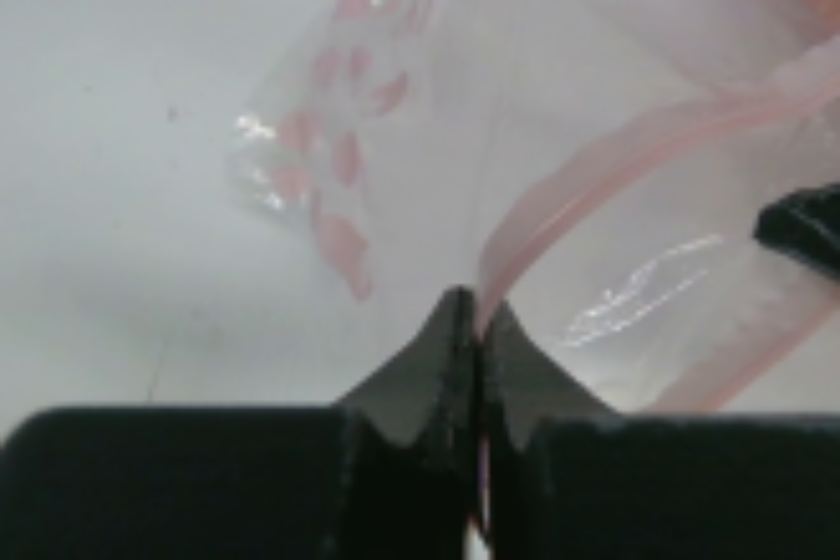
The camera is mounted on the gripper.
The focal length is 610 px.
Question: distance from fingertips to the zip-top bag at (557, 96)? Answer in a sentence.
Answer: The fingertips are 31.5 centimeters from the zip-top bag at (557, 96).

